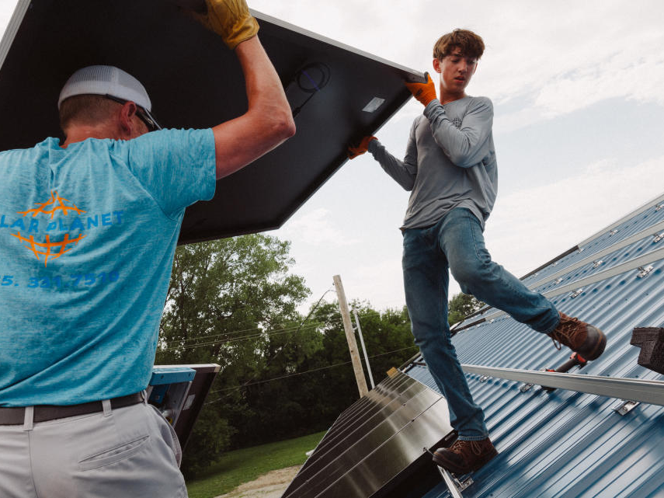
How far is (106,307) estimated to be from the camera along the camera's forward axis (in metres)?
1.37

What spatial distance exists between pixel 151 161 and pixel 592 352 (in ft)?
7.32

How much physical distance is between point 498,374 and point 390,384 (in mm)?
7028

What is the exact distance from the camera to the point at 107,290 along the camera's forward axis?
53.9 inches

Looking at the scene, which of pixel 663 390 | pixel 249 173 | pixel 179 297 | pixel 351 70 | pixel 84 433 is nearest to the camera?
pixel 84 433

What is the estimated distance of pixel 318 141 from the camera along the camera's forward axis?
2.87 meters

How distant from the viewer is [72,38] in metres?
1.68

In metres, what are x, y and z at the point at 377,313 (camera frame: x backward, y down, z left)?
(-49.95, 6.82, -4.83)

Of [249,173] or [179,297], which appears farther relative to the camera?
[179,297]

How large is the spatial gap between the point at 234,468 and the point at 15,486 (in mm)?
30663

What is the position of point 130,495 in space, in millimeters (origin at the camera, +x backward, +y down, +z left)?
(-1266, 669, 547)

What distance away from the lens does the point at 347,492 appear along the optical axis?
3344 millimetres

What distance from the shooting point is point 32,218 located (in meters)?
1.37

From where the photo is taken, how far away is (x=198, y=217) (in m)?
3.19

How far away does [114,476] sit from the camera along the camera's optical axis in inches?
48.9

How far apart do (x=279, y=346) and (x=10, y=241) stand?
1477 inches

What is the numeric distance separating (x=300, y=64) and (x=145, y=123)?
80 cm

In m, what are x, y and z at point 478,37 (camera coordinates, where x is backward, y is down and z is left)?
(-2.92, -1.30, -0.90)

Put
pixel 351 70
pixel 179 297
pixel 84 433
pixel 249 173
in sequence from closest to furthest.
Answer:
pixel 84 433
pixel 351 70
pixel 249 173
pixel 179 297

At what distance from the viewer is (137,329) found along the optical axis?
142 cm

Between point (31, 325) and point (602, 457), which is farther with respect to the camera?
point (602, 457)

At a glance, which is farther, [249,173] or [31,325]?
[249,173]

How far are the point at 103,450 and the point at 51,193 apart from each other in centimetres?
77
